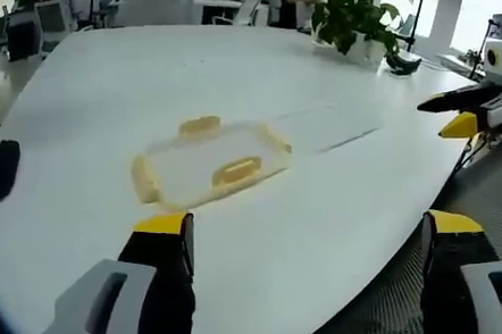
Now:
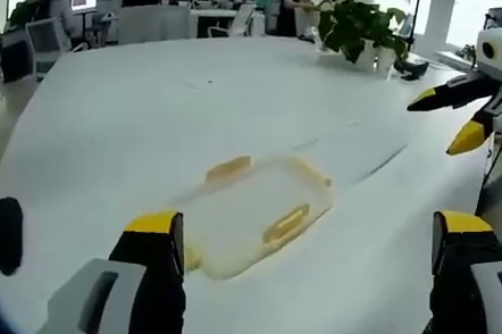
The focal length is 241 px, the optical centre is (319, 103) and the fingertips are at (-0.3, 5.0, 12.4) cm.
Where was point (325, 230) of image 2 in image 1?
[278, 185]
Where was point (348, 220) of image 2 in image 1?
[299, 181]
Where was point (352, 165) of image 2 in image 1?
[318, 138]
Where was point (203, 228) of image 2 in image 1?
[168, 172]
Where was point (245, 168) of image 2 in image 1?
[215, 128]
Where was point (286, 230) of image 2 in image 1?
[236, 176]
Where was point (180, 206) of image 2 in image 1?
[154, 153]
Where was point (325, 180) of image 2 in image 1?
[285, 145]
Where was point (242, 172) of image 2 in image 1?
[212, 131]
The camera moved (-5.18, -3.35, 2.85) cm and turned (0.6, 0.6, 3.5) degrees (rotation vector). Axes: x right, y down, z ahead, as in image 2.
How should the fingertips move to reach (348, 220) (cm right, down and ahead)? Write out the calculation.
Same point in image 1: (299, 181)
Lens distortion: significant, but it mostly cancels in the depth
Without the rotation = (299, 181) rotated by (-0.6, -0.6, -3.5) degrees = (301, 185)
Shift in x = 301 - 348 = -47 px
Pixels from centre = 301 - 319 = -18 px
Depth = (focal length · move right - pixels from centre · move ahead) / shift = (241 · (-5.18) - (-18) · 2.85) / (-47) = (-1248.38 - (-51.3)) / (-47) = -1197.08 / (-47) = 25.5 cm
Right of the camera ≈ 3.3 cm
Down from the camera ≈ 13.7 cm
From the fingertips = (right, down, depth) - fingertips = (3.3, 13.7, 25.5) - (-0.3, 5.0, 12.4) = (3.6, 8.7, 13.1) cm
Between the fingers? no
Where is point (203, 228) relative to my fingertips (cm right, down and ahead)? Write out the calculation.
Same point in image 1: (168, 172)
Lens distortion: too large to triangulate
Depth ≈ 19.5 cm
Right of the camera ≈ -11.6 cm
Down from the camera ≈ 12.4 cm
From the fingertips = (right, down, depth) - fingertips = (-11.6, 12.4, 19.5) - (-0.3, 5.0, 12.4) = (-11.3, 7.4, 7.1) cm
Between the fingers? no
